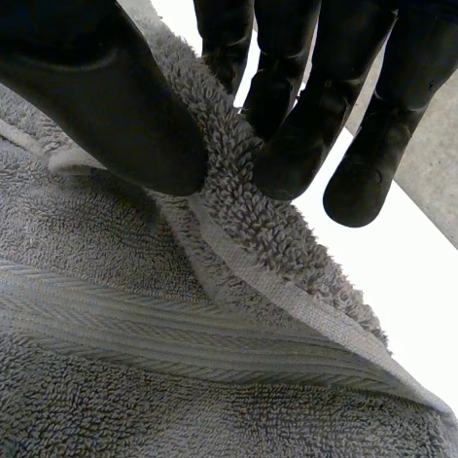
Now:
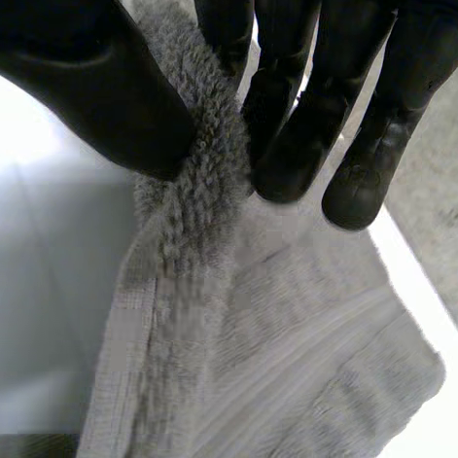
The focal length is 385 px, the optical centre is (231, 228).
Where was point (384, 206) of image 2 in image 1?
[416, 207]
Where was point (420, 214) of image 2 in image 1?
[457, 210]
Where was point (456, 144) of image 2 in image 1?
out of view
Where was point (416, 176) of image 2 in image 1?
[445, 174]
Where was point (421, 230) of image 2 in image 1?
out of view
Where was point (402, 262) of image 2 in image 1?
[447, 261]
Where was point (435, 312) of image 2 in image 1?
out of view
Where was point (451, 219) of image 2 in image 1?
out of view
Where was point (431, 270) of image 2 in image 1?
out of view
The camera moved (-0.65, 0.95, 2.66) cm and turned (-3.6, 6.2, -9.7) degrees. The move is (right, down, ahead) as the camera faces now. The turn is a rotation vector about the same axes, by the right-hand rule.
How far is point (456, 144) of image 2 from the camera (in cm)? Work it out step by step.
In image 1: out of view, so can't triangulate
Depth ≈ 53.2 cm
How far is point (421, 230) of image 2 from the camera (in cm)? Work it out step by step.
In image 1: out of view, so can't triangulate
Depth ≈ 56.5 cm
